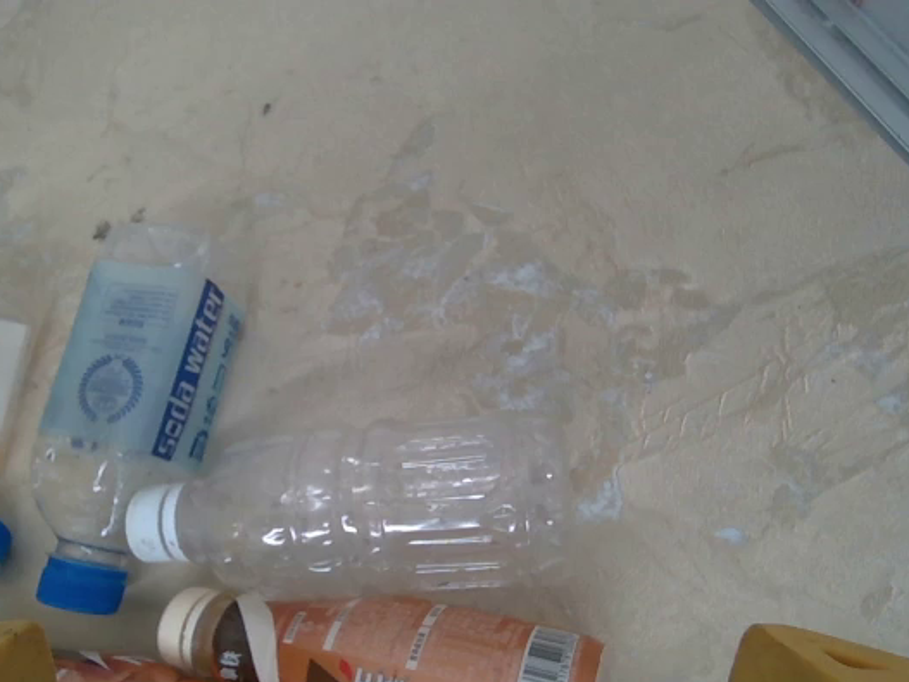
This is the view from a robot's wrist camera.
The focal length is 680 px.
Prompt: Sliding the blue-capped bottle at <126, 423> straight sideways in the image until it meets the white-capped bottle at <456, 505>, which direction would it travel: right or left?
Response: right

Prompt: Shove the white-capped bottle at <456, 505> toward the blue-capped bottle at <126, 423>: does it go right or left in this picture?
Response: left

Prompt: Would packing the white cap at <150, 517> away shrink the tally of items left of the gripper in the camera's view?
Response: yes

